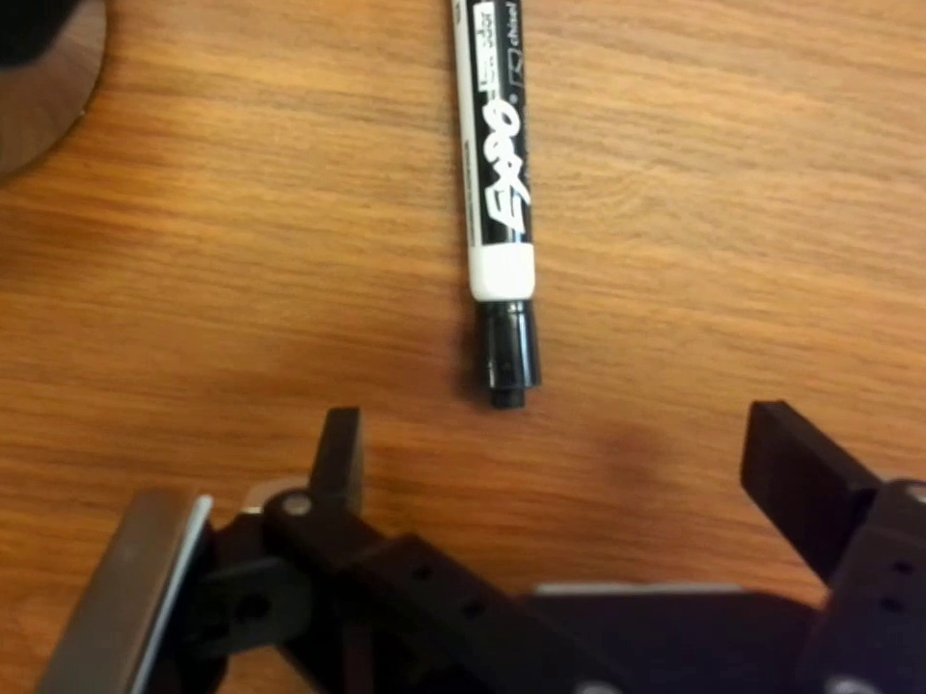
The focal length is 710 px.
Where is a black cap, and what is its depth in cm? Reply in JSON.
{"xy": [508, 321], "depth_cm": 19.0}
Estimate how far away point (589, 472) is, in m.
0.20
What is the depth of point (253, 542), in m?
0.11
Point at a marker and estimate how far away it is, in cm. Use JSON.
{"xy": [492, 119], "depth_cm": 18.6}
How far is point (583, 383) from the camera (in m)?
0.20
